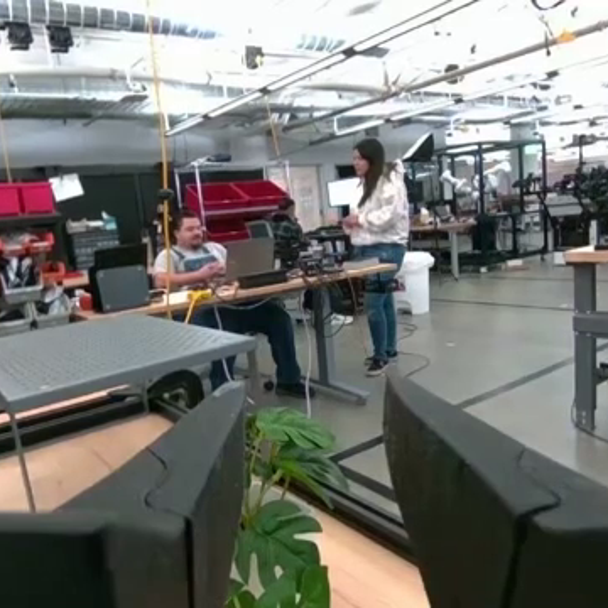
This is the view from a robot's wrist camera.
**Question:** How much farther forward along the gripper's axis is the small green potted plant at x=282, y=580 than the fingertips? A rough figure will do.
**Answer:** 15 centimetres

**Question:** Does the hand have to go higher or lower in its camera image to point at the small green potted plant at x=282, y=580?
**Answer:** Down

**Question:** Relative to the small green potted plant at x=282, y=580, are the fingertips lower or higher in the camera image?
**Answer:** Higher

